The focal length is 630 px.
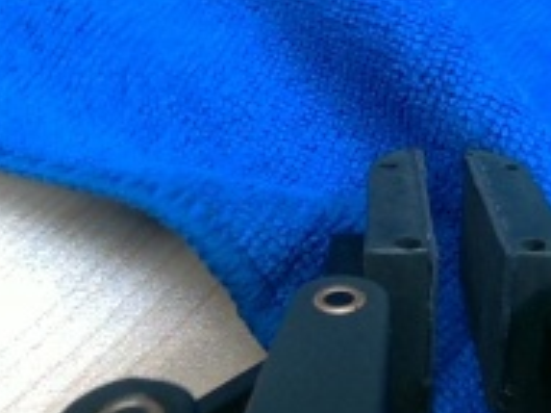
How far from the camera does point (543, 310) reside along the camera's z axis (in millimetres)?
73

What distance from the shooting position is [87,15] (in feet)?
0.440

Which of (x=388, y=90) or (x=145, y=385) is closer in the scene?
(x=145, y=385)

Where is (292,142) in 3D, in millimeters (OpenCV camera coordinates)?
(4, -13, 125)

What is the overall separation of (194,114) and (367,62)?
0.118 feet

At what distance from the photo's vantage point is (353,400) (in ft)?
0.188

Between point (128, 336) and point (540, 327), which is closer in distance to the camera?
point (540, 327)

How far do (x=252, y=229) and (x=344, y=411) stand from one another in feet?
0.160

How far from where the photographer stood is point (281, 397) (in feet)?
0.192

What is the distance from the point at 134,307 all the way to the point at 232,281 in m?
0.044

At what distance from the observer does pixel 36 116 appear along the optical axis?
12.0 cm

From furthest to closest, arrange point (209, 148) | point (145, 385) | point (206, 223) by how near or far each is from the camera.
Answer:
point (209, 148) > point (206, 223) > point (145, 385)

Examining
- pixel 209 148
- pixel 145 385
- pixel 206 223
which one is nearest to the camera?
pixel 145 385

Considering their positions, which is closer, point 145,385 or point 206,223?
point 145,385

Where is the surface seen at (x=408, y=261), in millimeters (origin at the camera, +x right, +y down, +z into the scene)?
(16, 7, 75)

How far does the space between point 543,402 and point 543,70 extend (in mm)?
100

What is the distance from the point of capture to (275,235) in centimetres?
10.2

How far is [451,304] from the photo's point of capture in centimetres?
10.7

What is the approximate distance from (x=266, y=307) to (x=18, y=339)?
0.060m

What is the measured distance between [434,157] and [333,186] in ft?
0.068

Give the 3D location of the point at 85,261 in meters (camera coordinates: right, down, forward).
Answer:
(-0.039, 0.011, 0.141)

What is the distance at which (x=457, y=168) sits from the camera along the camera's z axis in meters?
0.116

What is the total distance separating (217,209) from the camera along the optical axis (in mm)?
103
